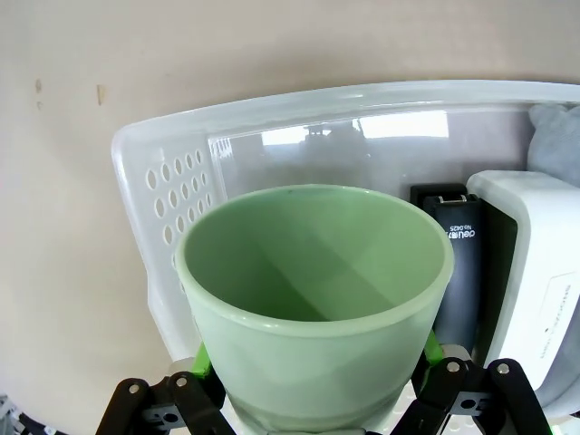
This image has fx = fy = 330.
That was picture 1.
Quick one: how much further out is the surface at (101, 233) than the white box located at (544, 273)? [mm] 90 millimetres.
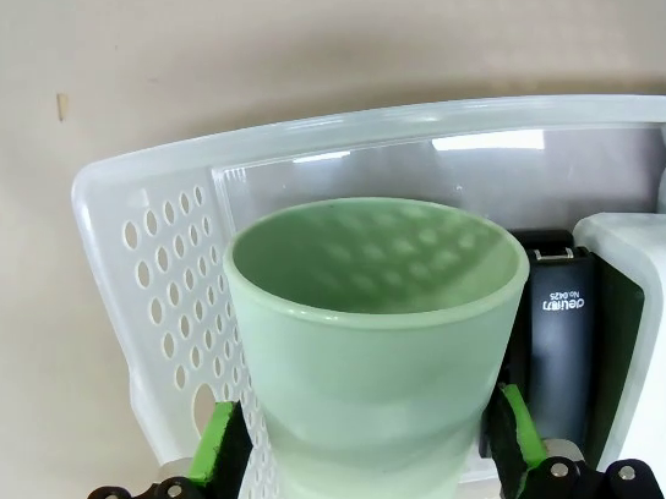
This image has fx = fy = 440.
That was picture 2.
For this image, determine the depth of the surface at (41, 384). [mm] 218 millimetres.
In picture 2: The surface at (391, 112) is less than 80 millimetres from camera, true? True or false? False.
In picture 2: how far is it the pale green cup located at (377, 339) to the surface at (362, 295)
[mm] 50 millimetres.
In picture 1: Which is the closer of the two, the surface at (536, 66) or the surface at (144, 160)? The surface at (144, 160).
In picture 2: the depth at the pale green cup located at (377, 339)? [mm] 89 millimetres.
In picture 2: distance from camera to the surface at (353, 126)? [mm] 162 millimetres.
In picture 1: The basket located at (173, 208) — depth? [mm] 134 millimetres.
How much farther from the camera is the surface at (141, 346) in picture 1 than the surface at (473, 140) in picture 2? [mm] 75 millimetres.
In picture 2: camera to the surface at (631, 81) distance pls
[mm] 149 millimetres.
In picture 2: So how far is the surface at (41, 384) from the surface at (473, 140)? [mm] 267 millimetres.
